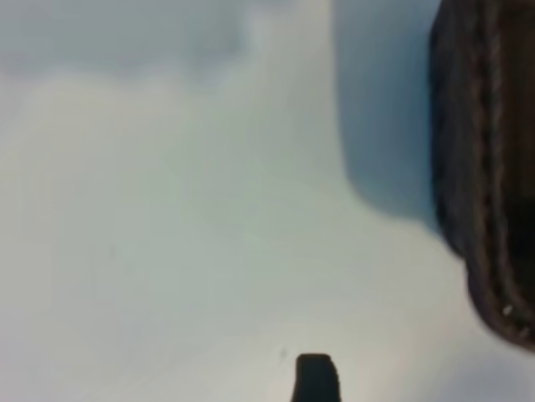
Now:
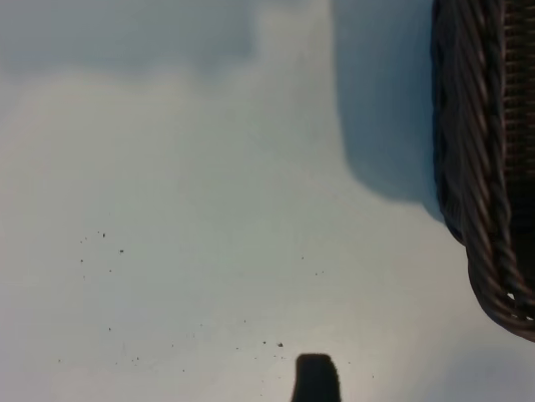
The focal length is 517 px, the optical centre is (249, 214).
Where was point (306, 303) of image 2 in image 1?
[307, 314]
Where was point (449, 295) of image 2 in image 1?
[445, 309]
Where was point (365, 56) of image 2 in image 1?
[367, 79]
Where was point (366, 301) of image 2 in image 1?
[365, 313]
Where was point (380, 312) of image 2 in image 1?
[378, 324]
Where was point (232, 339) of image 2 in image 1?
[235, 347]
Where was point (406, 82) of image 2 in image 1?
[406, 104]
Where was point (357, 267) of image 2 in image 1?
[356, 280]
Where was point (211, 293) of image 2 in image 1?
[216, 302]
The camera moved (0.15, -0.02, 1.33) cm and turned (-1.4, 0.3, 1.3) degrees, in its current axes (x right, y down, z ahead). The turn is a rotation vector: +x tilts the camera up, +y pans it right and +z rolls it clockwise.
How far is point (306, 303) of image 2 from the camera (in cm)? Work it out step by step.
Match in image 1: (307, 314)
Lens distortion: small
With the camera's turn undone = (307, 314) rotated by (1.4, -0.3, -1.3) degrees = (306, 300)
Shift in y = 300 − 303 = -3 px, too small to triangulate
Estimated depth ≈ 31.8 cm
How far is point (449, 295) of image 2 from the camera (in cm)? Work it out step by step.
Match in image 1: (445, 309)
Lens distortion: small
With the camera's turn undone = (445, 309) rotated by (1.4, -0.3, -1.3) degrees = (443, 291)
Shift in x = 443 − 449 = -6 px, too small to triangulate
Estimated depth ≈ 32.1 cm
